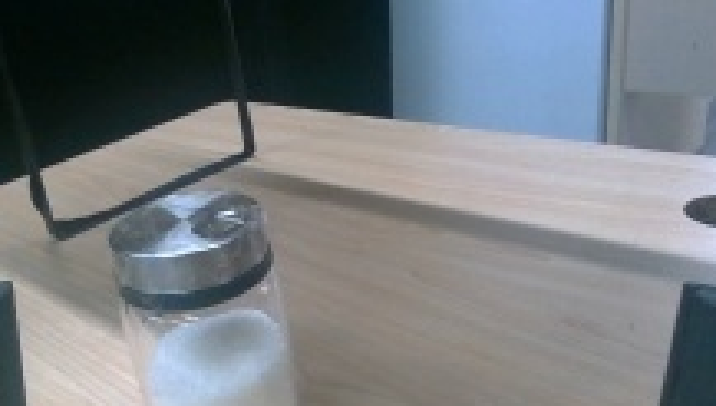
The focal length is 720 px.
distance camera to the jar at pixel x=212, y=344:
28 cm
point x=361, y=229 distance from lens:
57 cm
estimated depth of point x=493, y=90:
191 cm
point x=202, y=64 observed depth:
114 cm
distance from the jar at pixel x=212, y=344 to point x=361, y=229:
30 cm
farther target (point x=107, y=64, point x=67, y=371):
Point x=107, y=64
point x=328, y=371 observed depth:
40 cm
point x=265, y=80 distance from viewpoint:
142 cm
